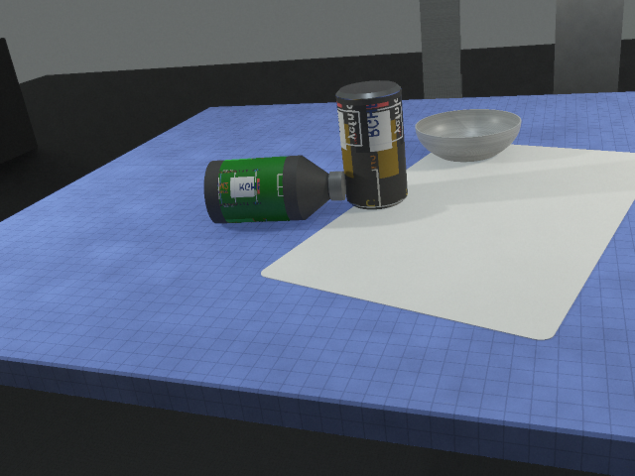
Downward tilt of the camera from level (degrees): 24
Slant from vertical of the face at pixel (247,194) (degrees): 13
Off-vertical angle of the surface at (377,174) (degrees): 0
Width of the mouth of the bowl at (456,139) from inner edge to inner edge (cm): 12.4
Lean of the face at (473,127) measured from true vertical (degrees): 38
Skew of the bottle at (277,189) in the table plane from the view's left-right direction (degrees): 10
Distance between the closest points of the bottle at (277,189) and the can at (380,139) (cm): 0.6
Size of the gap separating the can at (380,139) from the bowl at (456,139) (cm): 8.1
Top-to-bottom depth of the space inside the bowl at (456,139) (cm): 3.6
